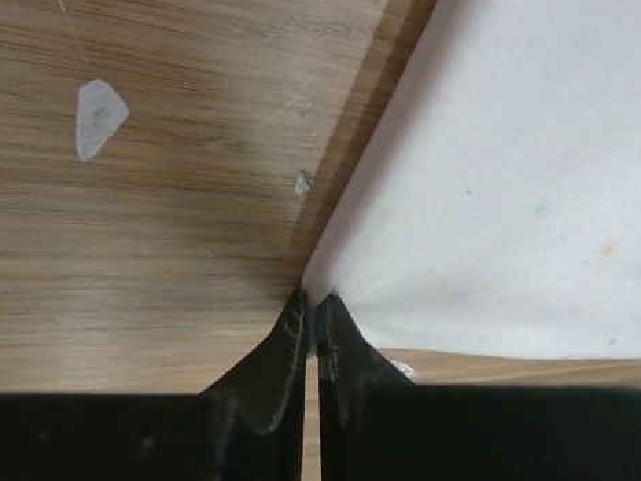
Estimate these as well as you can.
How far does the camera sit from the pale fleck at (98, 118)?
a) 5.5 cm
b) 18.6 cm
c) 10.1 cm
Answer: c
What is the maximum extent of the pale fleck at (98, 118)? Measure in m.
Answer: 0.013 m
